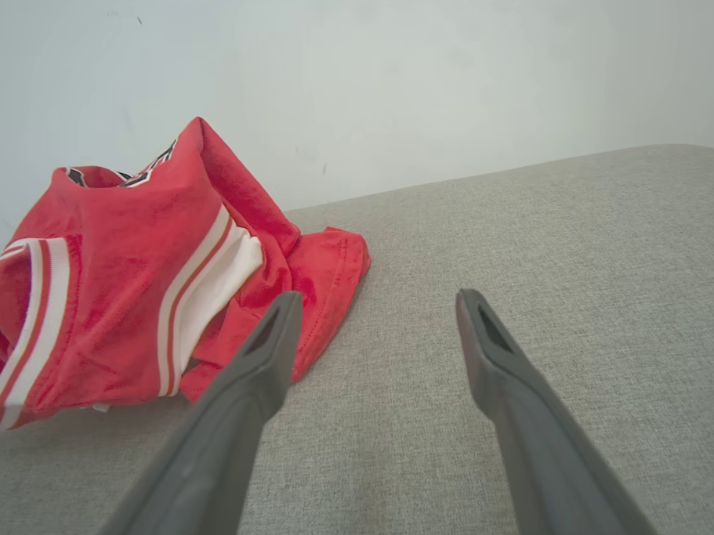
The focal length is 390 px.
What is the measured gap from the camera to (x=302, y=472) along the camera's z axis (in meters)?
0.180

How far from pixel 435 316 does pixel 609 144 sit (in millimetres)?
531

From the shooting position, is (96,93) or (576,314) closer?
(576,314)

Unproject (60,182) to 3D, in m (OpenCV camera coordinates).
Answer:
(-0.172, -0.050, 0.237)

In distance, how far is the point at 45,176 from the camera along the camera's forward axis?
0.683 metres

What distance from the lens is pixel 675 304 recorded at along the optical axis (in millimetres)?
201

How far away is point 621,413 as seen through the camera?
0.160 metres

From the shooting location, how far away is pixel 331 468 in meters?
0.178

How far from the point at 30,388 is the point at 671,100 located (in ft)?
2.558

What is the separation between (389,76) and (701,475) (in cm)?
57.1

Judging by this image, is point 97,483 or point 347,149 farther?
point 347,149

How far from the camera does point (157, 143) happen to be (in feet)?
2.103

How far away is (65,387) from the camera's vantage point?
18.4cm

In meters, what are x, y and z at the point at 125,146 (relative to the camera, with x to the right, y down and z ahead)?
(-0.367, -0.193, 0.650)

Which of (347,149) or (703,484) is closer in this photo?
(703,484)

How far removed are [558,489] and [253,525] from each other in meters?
0.157

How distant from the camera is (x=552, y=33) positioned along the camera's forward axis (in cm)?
51.7
